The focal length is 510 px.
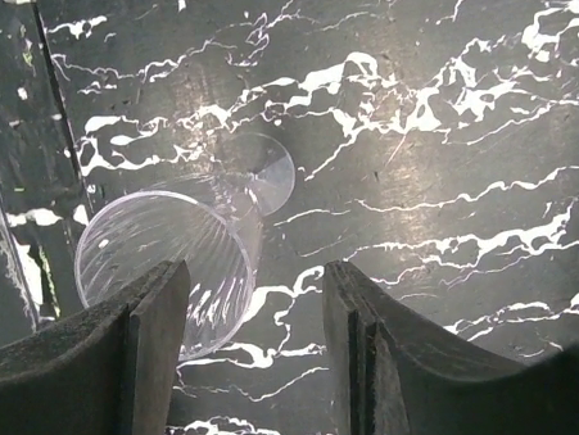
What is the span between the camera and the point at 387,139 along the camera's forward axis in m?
0.34

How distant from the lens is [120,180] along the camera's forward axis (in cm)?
35.7

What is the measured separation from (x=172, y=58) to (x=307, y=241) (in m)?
0.15

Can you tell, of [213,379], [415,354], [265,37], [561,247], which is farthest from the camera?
[213,379]

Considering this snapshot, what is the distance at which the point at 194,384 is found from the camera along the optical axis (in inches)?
15.46

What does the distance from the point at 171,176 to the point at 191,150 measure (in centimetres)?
2.4

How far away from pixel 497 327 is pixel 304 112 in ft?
0.68

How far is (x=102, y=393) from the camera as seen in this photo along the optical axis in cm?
7.5

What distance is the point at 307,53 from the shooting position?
32.9 centimetres

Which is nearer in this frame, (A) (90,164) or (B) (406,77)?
(B) (406,77)

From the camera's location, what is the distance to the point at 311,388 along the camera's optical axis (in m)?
0.39

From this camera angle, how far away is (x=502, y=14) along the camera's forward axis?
0.32m

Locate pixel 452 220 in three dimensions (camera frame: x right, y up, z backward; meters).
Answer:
(0.112, -0.002, -0.350)

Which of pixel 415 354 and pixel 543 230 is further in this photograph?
pixel 543 230

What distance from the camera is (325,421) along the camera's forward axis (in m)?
0.39

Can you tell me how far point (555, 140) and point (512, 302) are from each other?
4.55 inches

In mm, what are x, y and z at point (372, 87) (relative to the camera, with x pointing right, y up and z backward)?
(55, 85, -332)
